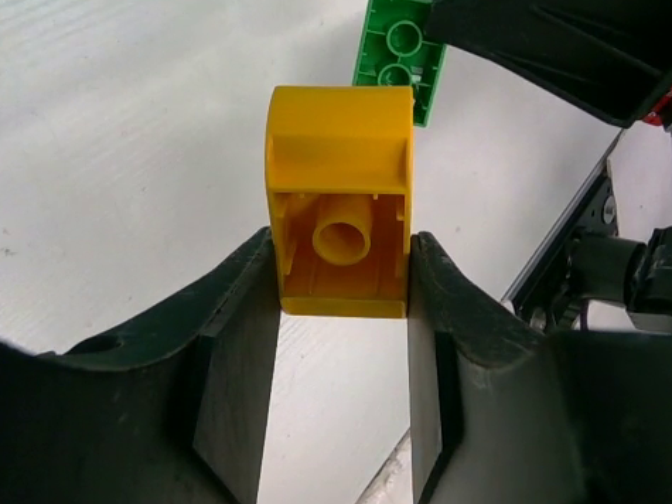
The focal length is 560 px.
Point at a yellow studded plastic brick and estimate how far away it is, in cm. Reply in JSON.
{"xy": [338, 149], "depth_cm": 11.7}
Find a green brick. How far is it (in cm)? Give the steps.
Location: (398, 57)
Edges: (360, 48), (441, 66)
Span in pixels = √((441 − 360)² + (66 − 48)²) = 83 px
True span ≈ 3.1 cm
Depth = focal length × true span ÷ span in pixels = 560 × 3.1 ÷ 83 = 20.9 cm
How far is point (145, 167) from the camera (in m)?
0.225
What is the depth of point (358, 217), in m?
0.124
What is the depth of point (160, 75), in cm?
22.5
